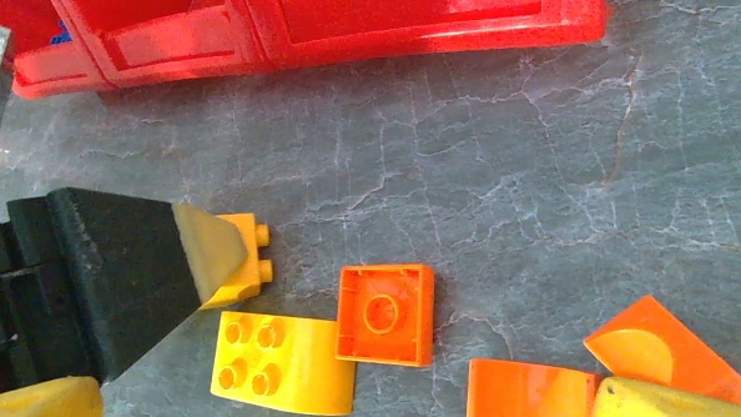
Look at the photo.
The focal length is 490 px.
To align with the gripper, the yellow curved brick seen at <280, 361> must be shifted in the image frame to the right.
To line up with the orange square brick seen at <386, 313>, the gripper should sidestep right.
